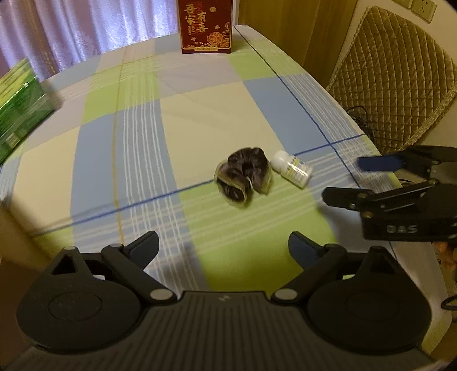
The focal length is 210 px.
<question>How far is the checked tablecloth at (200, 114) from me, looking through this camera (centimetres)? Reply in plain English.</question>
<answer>By my estimate, the checked tablecloth is 30.1 centimeters from the camera.</answer>
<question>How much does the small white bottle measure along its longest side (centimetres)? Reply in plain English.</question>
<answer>Tip to tip, the small white bottle measures about 4.9 centimeters.</answer>
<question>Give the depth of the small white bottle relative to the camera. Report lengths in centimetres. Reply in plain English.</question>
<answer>Along the camera's viewing axis, the small white bottle is 23.1 centimeters out.</answer>
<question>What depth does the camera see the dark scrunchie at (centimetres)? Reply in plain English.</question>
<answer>The scene depth at the dark scrunchie is 21.2 centimeters.</answer>
